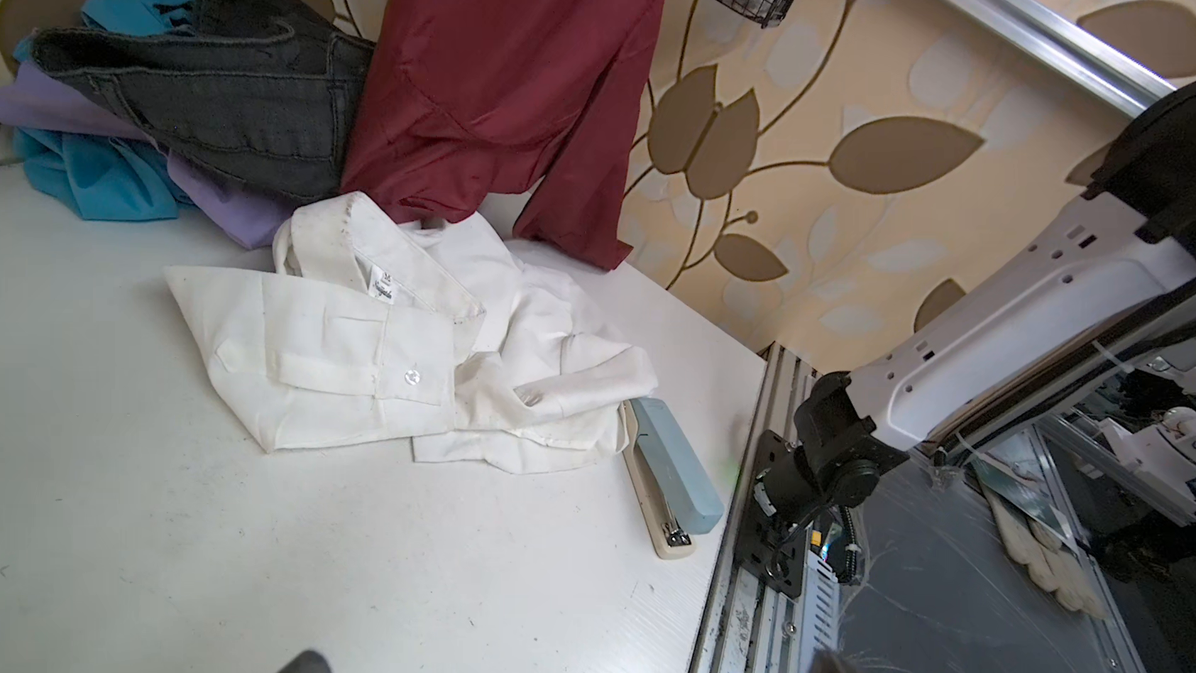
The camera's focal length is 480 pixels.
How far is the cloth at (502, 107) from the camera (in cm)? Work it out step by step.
Actual span ≈ 26.2 cm
Edges: (365, 89), (636, 126)
Apparent span = √((636 − 365)² + (126 − 89)²) = 274 px
Depth = focal length × actual span ÷ apparent span = 480 × 26.2 ÷ 274 = 45.9 cm
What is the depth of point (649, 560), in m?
0.415
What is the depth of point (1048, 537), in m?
0.678
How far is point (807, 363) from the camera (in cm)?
73.0
